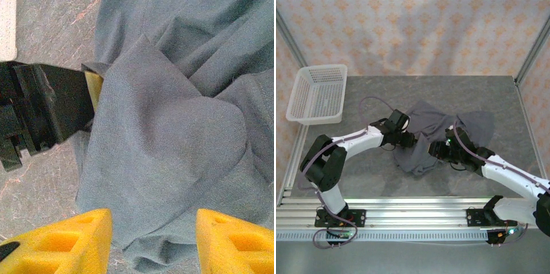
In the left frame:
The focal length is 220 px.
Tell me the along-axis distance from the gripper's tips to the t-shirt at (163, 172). Approx. 29 mm.
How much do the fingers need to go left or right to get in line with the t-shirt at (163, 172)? Roughly 5 mm to the right for the t-shirt at (163, 172).
